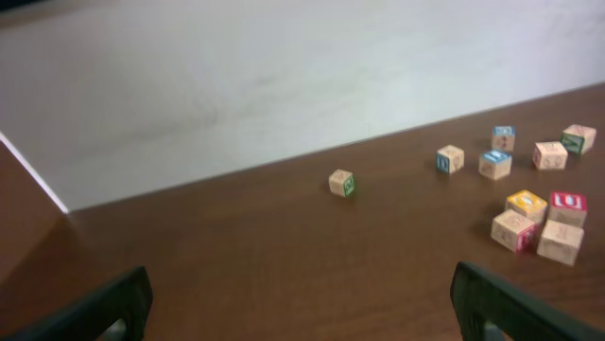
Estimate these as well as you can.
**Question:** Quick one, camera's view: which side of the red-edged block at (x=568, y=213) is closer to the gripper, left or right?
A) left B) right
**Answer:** A) left

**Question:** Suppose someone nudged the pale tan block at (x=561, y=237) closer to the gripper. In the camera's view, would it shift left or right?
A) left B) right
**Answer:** A) left

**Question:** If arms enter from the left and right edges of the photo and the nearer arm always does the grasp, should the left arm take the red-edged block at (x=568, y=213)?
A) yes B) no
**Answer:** B) no

